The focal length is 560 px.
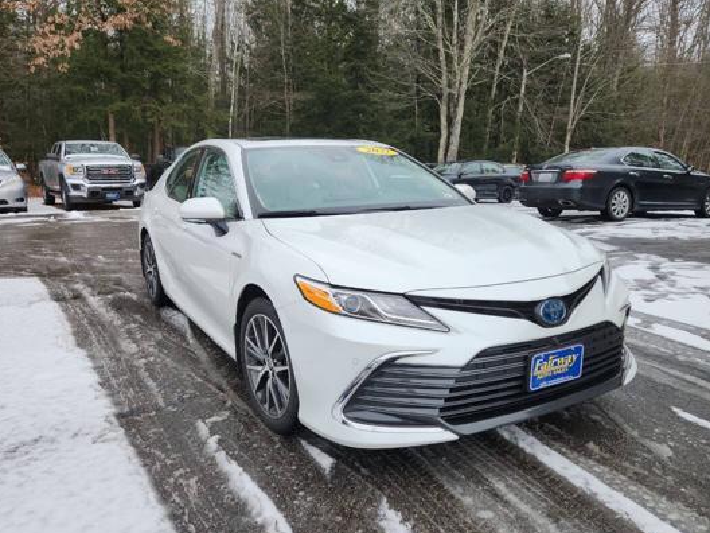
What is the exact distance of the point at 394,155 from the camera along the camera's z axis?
430 cm

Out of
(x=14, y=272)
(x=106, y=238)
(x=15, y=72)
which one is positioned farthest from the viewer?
(x=15, y=72)

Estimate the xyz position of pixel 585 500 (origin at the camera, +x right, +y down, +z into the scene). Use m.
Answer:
(0.93, 0.95, 2.23)

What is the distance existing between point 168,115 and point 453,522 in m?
26.0

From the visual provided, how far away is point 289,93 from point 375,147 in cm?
2754

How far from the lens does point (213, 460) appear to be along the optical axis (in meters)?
2.58

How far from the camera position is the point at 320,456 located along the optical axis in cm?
260

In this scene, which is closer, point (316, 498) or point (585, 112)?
point (316, 498)

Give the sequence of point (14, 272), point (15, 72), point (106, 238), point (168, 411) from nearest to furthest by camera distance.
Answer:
point (168, 411), point (14, 272), point (106, 238), point (15, 72)

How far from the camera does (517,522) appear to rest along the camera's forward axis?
2111 millimetres

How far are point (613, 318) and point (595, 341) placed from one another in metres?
0.21

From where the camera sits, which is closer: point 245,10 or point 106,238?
point 106,238

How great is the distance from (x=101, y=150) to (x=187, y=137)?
11.9 meters

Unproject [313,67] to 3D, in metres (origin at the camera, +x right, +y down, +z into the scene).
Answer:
(-2.07, -10.11, 28.87)

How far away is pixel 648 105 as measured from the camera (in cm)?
3321

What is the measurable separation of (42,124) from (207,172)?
28.6m

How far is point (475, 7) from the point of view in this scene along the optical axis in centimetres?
2351

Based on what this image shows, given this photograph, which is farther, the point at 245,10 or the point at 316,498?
the point at 245,10

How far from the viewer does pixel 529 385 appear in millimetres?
2290

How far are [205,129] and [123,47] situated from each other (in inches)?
189

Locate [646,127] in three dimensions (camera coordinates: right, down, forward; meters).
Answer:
(17.93, -8.57, 33.97)

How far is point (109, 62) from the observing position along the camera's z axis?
79.5ft

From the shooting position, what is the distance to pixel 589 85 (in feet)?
104
